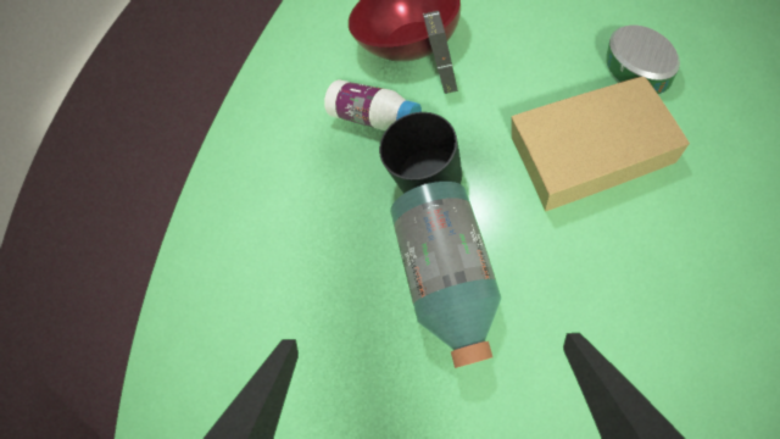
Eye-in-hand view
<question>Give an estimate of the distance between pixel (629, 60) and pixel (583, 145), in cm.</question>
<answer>13.1</answer>
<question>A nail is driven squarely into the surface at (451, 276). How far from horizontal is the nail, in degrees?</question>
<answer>85</answer>
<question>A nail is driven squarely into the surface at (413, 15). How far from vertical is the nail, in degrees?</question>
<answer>45</answer>
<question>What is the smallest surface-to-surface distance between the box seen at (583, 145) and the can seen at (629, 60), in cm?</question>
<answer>0.6</answer>
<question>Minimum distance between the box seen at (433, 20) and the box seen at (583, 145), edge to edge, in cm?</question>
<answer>8.4</answer>
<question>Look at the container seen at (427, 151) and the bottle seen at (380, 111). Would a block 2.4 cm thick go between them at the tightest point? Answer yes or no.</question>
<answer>No.</answer>
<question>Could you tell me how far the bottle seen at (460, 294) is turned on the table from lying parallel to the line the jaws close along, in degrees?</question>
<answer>77</answer>
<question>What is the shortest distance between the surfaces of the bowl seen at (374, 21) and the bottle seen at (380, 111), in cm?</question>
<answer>4.0</answer>
